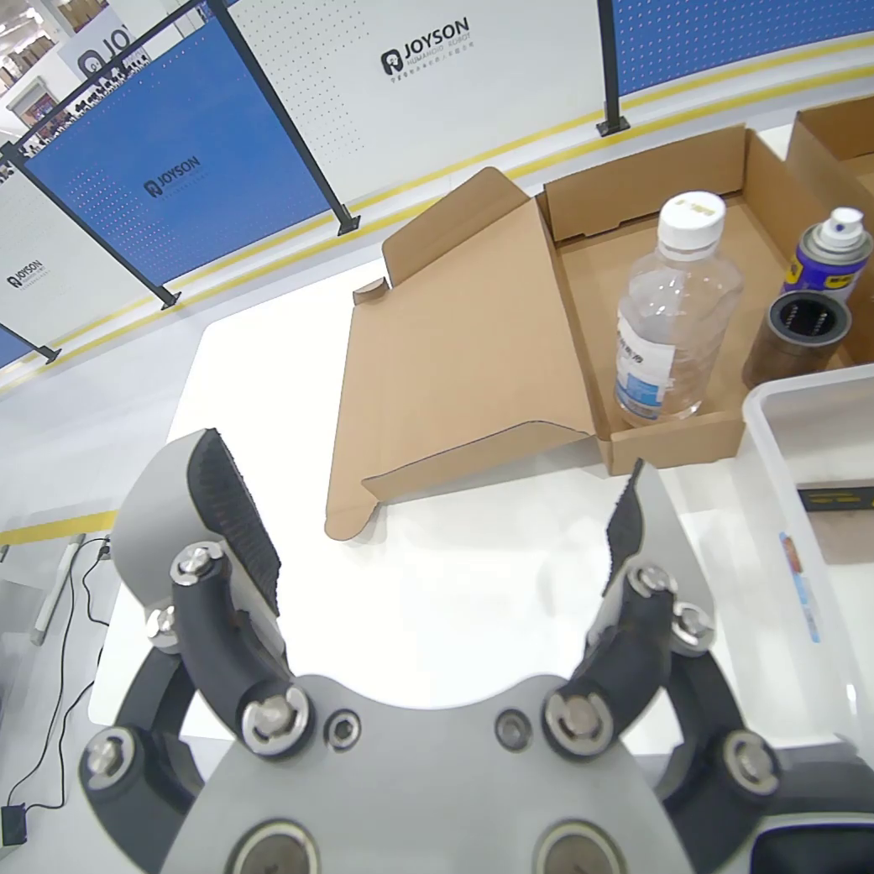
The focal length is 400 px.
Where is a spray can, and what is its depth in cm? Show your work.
Pixel: (830, 259)
Opposite edges: (819, 290), (849, 208)
Apparent size = √((849 − 819)² + (290 − 208)²) = 87 px
True size ≈ 5.3 cm
Distance from the camera = focal length × true size ÷ apparent size = 400 × 5.3 ÷ 87 = 24.4 cm
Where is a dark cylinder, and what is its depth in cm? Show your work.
Pixel: (797, 340)
Opposite edges: (759, 329), (829, 362)
Apparent size = √((829 − 759)² + (362 − 329)²) = 77 px
True size ≈ 5.0 cm
Distance from the camera = focal length × true size ÷ apparent size = 400 × 5.0 ÷ 77 = 26.0 cm
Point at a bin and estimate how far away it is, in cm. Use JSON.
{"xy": [797, 536], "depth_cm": 19.5}
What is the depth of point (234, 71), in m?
1.723
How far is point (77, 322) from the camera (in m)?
2.869
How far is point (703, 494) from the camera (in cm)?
30.1
